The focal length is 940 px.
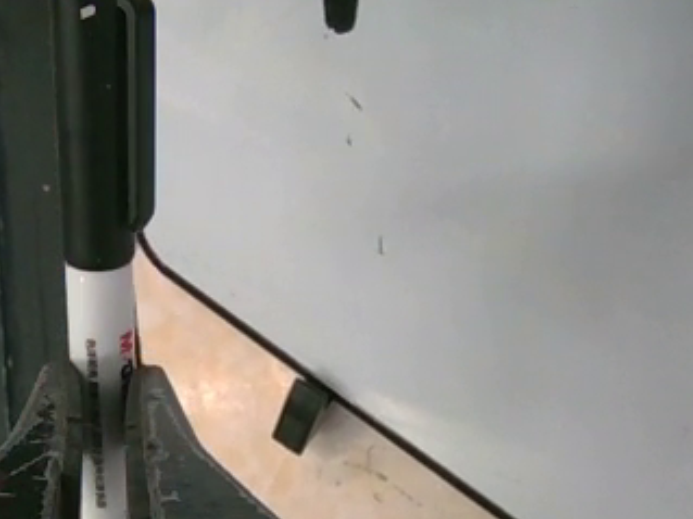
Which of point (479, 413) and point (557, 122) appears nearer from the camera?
point (557, 122)

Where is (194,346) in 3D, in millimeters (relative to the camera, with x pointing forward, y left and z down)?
(395, 65, 37)

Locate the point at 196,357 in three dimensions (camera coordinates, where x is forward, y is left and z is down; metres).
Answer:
(0.394, 0.064, 0.041)

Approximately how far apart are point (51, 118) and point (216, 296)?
13.6 cm

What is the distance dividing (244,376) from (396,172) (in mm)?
150

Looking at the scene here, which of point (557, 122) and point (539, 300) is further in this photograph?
point (539, 300)

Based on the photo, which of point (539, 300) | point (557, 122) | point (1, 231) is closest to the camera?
point (557, 122)

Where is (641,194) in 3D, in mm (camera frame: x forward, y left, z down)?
(224, -63, -14)

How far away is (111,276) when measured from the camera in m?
0.13

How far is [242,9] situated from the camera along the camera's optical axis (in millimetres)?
265

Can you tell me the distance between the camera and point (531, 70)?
22.3 cm

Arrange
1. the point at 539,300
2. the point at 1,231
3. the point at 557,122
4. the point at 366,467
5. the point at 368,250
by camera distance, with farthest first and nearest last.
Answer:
the point at 1,231 → the point at 366,467 → the point at 368,250 → the point at 539,300 → the point at 557,122

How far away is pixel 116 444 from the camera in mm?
104

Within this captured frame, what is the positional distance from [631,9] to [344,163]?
0.319 ft

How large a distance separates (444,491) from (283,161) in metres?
0.14

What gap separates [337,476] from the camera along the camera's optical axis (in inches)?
14.59

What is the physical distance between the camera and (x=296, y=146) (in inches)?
11.28

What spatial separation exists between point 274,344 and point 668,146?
180mm

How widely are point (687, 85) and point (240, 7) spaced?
0.12 metres

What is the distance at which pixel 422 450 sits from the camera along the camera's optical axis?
0.34 meters

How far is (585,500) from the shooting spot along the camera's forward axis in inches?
11.74

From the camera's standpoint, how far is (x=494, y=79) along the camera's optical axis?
230mm

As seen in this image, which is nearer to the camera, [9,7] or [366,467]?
[366,467]
